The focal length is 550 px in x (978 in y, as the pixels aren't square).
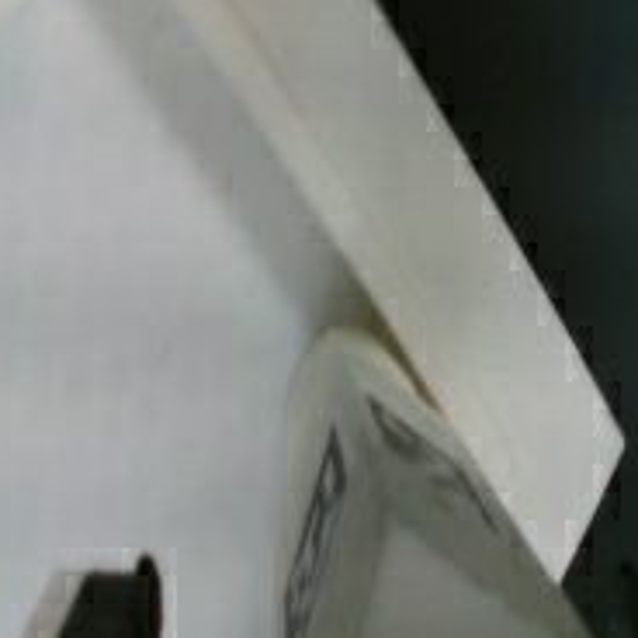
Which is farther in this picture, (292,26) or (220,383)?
(220,383)

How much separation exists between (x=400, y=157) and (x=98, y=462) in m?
0.088

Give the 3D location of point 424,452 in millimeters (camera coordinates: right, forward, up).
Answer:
(17, 86, -12)

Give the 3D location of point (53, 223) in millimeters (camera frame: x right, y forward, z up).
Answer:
(-65, 139, 13)

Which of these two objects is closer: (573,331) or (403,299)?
(403,299)

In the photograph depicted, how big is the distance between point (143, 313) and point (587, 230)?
0.396ft

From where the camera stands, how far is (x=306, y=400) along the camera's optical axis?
0.425 ft

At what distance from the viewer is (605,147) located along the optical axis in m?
0.149

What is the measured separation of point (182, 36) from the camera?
0.452 feet

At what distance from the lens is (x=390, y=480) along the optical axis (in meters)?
0.063

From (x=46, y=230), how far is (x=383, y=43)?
8.6 centimetres

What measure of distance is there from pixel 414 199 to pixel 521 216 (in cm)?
4.7

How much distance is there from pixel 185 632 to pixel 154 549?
15 mm

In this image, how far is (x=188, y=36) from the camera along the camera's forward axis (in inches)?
5.42

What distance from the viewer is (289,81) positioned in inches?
4.53

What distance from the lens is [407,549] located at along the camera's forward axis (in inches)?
2.11

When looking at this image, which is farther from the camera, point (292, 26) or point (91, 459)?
point (91, 459)

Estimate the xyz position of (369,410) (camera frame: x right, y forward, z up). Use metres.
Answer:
(0.008, 0.086, -0.008)

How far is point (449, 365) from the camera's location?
122 mm

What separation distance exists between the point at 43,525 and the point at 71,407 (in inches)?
0.74

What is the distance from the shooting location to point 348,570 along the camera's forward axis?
0.063m
